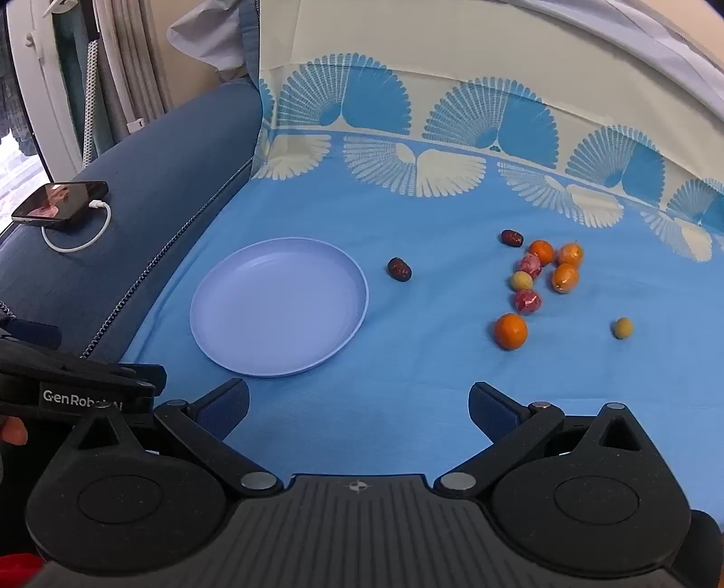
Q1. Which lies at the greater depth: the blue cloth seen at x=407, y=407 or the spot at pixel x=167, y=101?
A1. spot at pixel x=167, y=101

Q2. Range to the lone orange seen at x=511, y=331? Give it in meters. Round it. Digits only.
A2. 0.32

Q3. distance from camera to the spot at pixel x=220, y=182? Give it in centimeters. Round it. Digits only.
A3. 50

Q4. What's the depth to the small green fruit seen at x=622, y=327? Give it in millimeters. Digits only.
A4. 326

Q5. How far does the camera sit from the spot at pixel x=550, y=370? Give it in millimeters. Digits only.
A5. 315

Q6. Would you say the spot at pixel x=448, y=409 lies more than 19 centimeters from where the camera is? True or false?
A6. True.

